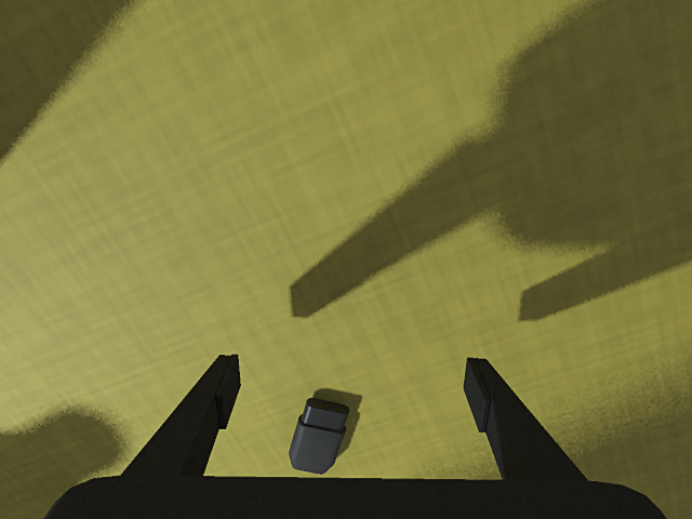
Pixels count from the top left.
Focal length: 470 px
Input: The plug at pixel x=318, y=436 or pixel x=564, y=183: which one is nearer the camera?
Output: pixel x=564, y=183
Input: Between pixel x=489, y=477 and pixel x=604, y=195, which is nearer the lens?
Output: pixel x=604, y=195
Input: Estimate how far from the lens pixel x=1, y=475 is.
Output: approx. 21.0 centimetres
